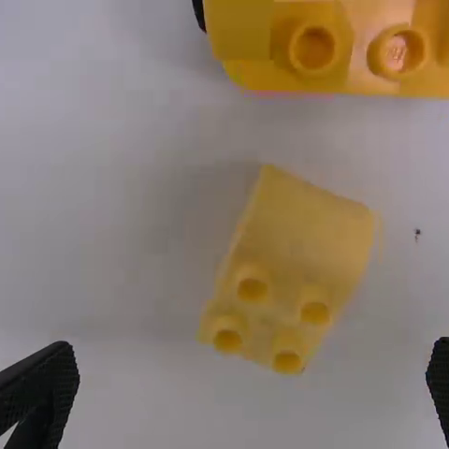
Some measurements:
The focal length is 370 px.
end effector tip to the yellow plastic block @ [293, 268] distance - 2.7 centimetres.
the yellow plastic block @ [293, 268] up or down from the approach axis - Up.
